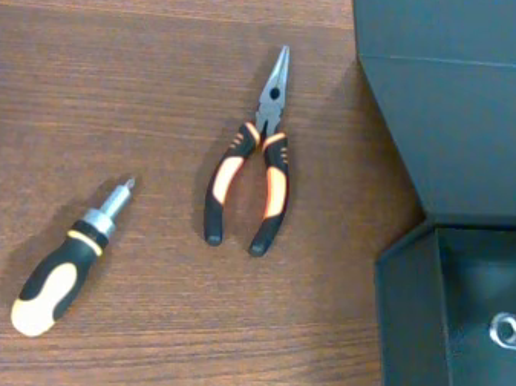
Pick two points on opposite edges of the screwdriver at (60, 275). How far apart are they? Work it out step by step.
Physical size ≈ 11.9 cm
Opposite edges: (19, 331), (133, 179)
Apparent size = √((133 − 19)² + (331 − 179)²) = 190 px
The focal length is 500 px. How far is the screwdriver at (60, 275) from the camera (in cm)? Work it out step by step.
Depth = focal length × physical size / apparent size = 500 × 11.9 / 190 = 31.3 cm
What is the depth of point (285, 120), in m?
0.370
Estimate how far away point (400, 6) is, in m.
0.408
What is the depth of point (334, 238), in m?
0.351
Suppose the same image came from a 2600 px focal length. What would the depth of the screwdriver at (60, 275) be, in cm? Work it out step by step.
Depth = focal length × physical size / apparent size = 2600 × 11.9 / 190 = 162.8 cm
